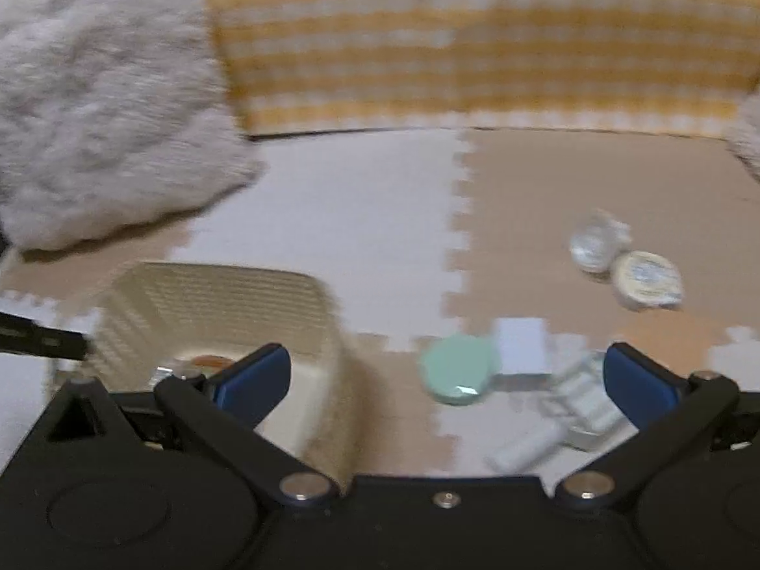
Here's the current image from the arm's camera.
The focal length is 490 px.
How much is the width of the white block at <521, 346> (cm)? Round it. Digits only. 3
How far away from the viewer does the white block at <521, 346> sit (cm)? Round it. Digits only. 31
